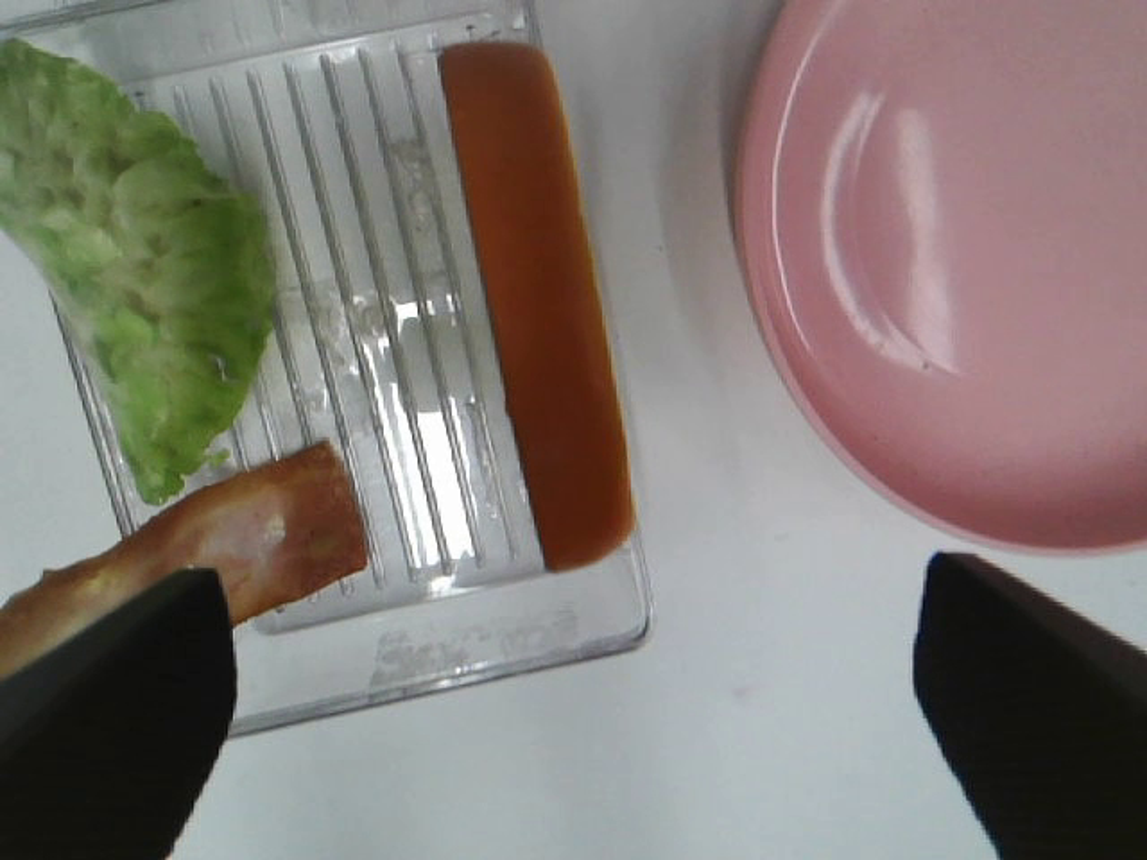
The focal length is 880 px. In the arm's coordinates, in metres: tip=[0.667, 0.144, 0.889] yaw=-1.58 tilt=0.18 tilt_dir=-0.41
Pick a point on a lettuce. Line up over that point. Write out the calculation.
Lettuce: at (146, 271)
Where the gripper would land: (552, 536)
Offset right in the picture ≈ -0.105 m
Offset up in the picture ≈ 0.037 m
Picture right, in the arm's axes = (cos(yaw), sin(yaw)) = (cos(-1.58), sin(-1.58)) = (-0.009, -1.000)
Picture up, in the arm's axes = (-sin(yaw), cos(yaw)) = (1.000, -0.009)
Move = offset right · picture right + offset up · picture up = -0.105 · (-0.009, -1.000) + 0.037 · (1.000, -0.009) = (0.038, 0.105) m
Target = tip + move = (0.667, 0.144) + (0.038, 0.105) = (0.705, 0.249) m
Length of the move = √(0.038² + 0.105²) = 0.112 m
Lined up already (within 0.02 m)? 0.112 ≥ 0.02, so no
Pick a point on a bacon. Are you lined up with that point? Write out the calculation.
Bacon: at (244, 536)
Where the gripper would land: (552, 536)
Offset right in the picture ≈ -0.086 m
Offset up in the picture ≈ -0.045 m
Picture right, in the arm's axes = (cos(yaw), sin(yaw)) = (cos(-1.58), sin(-1.58)) = (-0.009, -1.000)
Picture up, in the arm's axes = (-sin(yaw), cos(yaw)) = (1.000, -0.009)
Move = offset right · picture right + offset up · picture up = -0.086 · (-0.009, -1.000) + (-0.045) · (1.000, -0.009) = (-0.044, 0.086) m
Target = tip + move = (0.667, 0.144) + (-0.044, 0.086) = (0.623, 0.230) m
Length of the move = √((-0.044)² + 0.086²) = 0.097 m
Lined up (within 0.02 m)? 0.097 ≥ 0.02, so no
